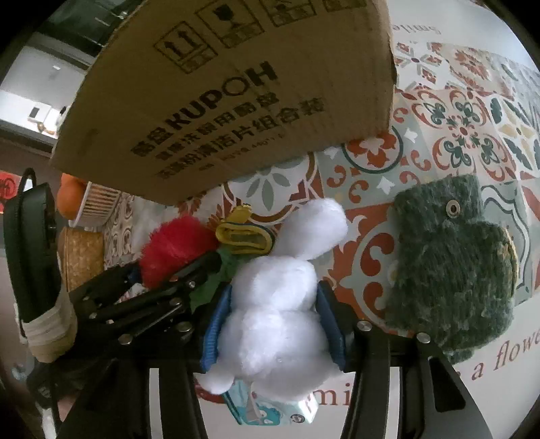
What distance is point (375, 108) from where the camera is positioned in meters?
0.101

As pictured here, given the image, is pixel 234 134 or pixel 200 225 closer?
pixel 234 134

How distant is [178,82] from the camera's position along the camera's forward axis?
7.0 centimetres

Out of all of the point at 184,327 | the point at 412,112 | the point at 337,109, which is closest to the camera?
the point at 184,327

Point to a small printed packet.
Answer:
[270, 412]

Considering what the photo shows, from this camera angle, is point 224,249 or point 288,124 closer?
point 288,124

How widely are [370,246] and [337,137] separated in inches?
3.17

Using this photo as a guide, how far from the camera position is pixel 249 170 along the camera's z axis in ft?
0.556

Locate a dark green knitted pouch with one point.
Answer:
(452, 270)

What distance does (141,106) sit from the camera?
0.249ft

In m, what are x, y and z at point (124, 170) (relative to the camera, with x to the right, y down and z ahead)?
(-0.113, -0.048, 0.124)

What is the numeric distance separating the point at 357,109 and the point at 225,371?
15.7 centimetres

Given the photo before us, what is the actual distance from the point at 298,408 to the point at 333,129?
0.196 m

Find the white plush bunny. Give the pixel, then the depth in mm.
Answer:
(280, 304), 94 mm

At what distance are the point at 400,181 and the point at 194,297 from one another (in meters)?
0.176

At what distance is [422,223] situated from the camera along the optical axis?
10.0cm

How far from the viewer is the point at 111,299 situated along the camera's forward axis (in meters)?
0.124

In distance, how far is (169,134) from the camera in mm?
104

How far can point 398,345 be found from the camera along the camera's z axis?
6.2cm

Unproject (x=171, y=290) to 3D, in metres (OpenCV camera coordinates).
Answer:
(-0.060, 0.034, 0.108)
